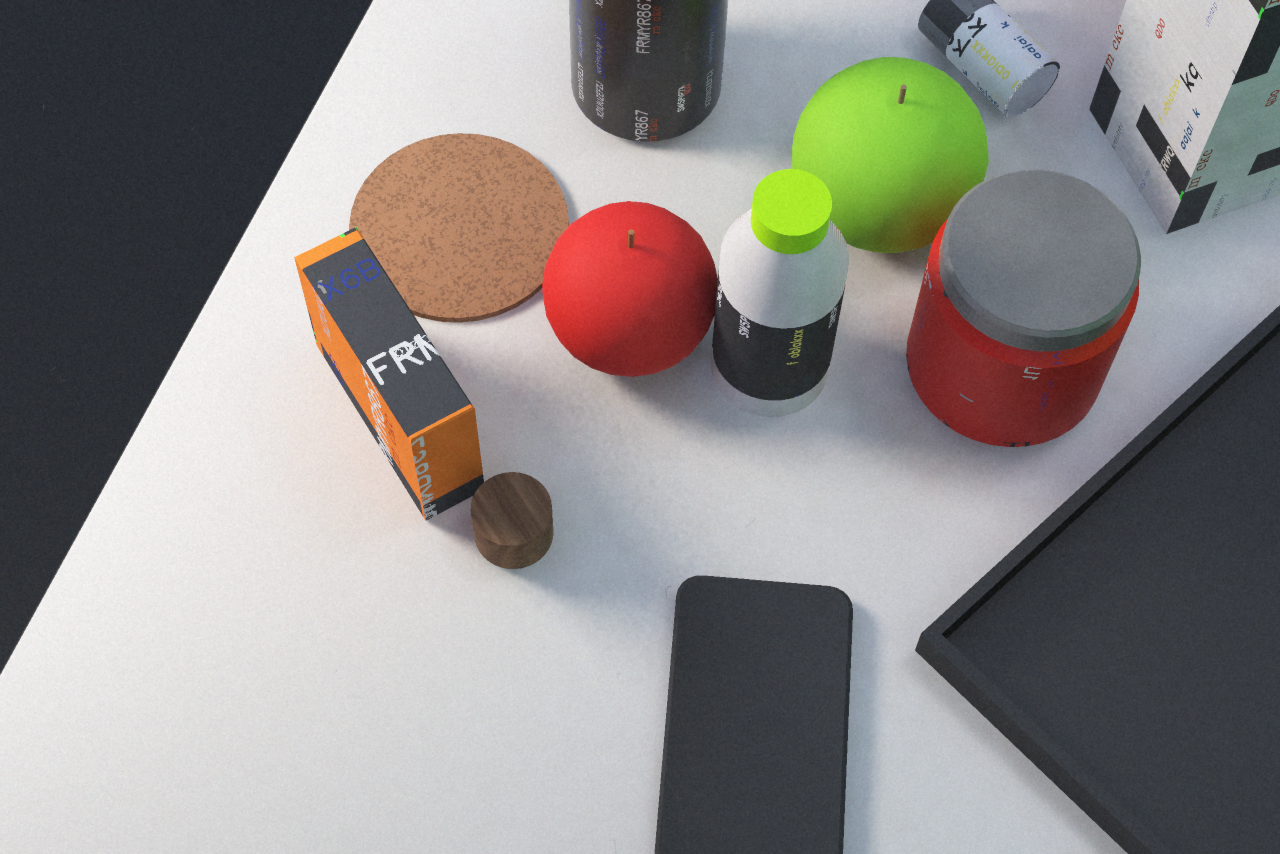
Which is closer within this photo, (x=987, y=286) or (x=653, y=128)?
(x=987, y=286)

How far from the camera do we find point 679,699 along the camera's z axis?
31.90 inches

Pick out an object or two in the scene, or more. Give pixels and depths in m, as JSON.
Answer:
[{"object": "coaster", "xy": [461, 224], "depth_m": 0.916}, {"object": "cylinder", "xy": [512, 520], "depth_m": 0.828}]

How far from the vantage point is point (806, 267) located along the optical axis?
0.790 m

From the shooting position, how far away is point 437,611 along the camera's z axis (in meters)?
0.835

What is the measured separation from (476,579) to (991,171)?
0.303m

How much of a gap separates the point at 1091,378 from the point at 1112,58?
0.554 feet

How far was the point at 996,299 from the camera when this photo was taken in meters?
0.796

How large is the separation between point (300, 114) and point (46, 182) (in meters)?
0.238

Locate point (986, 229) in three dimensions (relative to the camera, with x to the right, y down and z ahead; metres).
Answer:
(0.136, -0.077, 0.811)

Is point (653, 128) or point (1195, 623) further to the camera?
point (653, 128)

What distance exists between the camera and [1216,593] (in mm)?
839

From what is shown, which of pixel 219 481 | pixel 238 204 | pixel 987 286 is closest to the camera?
pixel 987 286

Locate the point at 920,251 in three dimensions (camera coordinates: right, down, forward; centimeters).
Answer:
(12.4, -7.8, 91.7)

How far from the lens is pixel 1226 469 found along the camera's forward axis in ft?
2.839

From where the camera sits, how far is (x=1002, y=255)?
805 millimetres

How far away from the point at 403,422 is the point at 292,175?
190 millimetres

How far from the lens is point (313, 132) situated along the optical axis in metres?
0.943
